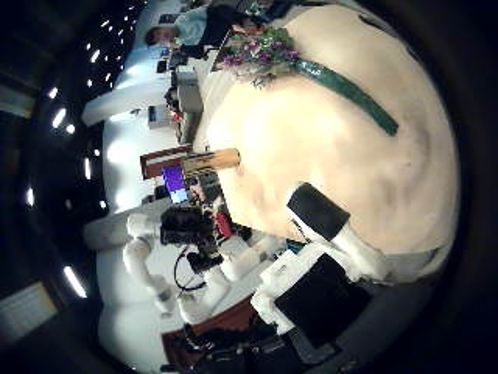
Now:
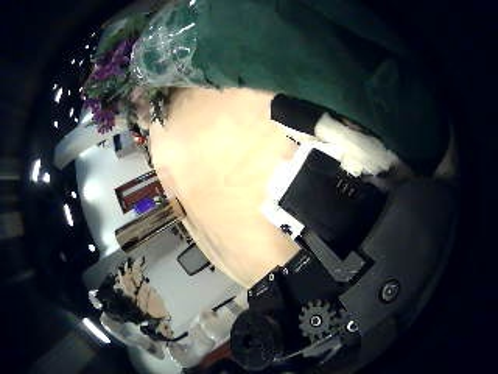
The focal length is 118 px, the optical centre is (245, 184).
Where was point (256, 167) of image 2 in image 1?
[319, 114]
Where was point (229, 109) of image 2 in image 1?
[313, 96]
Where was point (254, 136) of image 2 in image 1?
[320, 105]
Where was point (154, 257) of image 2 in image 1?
hidden
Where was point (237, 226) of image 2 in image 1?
[301, 144]
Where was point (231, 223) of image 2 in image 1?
[297, 144]
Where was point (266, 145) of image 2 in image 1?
[323, 108]
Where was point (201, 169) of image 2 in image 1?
[288, 117]
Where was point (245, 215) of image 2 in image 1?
[309, 135]
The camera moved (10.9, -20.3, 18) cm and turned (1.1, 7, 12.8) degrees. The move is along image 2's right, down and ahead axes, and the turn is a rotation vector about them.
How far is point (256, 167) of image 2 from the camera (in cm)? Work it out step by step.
Same point in image 1: (319, 114)
Lens distortion: too large to triangulate
Depth by eye ≈ 9.5 cm
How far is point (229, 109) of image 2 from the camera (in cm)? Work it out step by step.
Same point in image 1: (313, 96)
Lens distortion: too large to triangulate
Depth by eye ≈ 8.7 cm
